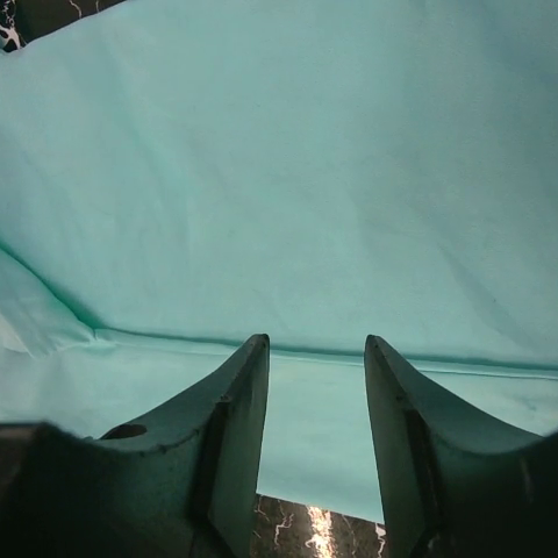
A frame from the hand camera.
The distance separating the cloth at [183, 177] from the fingertips is 17.4 centimetres.
